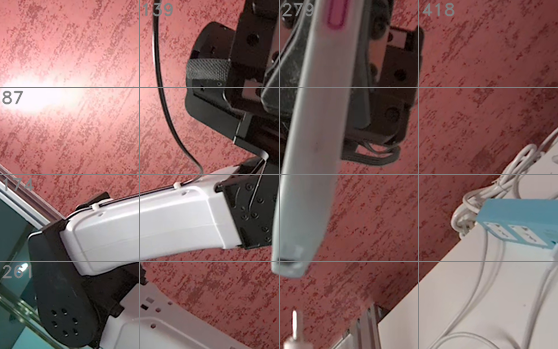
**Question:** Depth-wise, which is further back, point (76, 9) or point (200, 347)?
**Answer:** point (76, 9)

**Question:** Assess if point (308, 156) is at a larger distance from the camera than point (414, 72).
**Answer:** no

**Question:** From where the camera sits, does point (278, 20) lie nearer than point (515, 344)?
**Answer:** yes

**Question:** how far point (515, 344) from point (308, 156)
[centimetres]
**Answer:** 42.1

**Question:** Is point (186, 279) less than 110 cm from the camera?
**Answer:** yes

